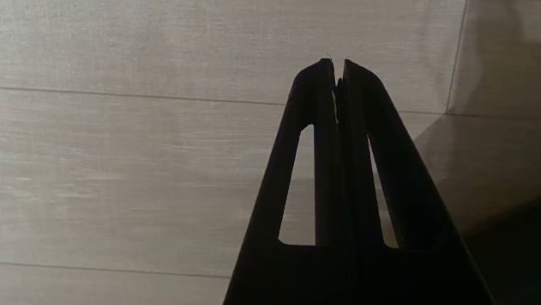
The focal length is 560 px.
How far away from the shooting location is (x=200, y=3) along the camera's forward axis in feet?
1.49

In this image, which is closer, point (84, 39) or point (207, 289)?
point (84, 39)

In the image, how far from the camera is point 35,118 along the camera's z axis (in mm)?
512

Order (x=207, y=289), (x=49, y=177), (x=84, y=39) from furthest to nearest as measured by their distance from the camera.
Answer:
(x=207, y=289) → (x=49, y=177) → (x=84, y=39)

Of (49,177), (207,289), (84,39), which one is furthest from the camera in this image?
(207,289)

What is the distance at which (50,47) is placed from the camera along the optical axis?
1.572 ft

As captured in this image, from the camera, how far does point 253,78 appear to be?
0.48 metres

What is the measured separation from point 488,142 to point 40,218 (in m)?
0.44

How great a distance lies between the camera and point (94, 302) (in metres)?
0.61

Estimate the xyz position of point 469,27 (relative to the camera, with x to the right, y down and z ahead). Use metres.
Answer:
(0.167, -0.104, 0.453)

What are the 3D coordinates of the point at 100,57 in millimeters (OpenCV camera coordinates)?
(-146, -82, 481)

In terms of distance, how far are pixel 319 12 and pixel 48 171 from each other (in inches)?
11.67

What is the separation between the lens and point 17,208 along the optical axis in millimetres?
560

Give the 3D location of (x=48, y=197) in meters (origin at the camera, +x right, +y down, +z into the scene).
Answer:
(-0.214, 0.042, 0.552)

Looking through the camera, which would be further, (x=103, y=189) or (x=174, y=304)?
(x=174, y=304)

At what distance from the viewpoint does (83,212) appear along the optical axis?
1.833 feet

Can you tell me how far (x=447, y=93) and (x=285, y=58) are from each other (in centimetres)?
14.5

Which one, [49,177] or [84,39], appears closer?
[84,39]

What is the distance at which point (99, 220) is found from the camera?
561 mm

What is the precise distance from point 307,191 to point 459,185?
0.14 m

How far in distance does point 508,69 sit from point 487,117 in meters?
0.05

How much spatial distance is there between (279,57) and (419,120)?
0.14 metres

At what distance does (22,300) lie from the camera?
61.5 cm
